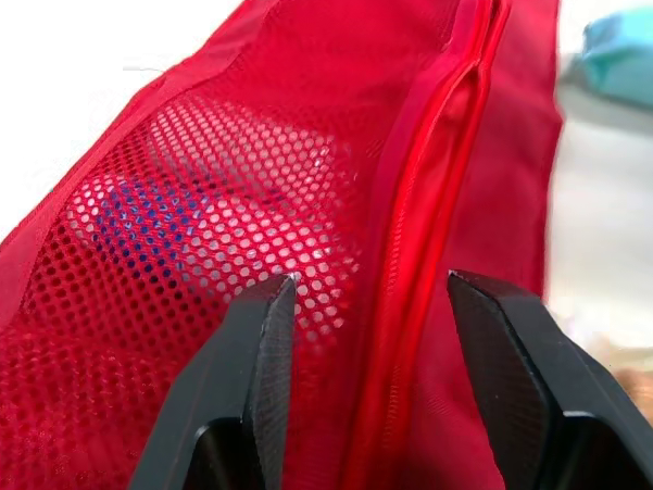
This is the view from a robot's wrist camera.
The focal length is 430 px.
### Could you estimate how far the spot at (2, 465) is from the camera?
Roughly 8.9 cm from the viewpoint.

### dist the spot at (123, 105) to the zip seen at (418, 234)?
About 14.8 cm, straight-line.

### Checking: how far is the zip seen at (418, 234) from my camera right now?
The camera is 12.3 cm from the zip seen at (418, 234).

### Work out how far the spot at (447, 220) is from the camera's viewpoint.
Depth: 14.0 cm.

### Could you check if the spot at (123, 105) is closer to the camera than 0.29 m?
Yes

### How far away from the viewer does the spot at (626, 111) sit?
Around 18.1 cm.

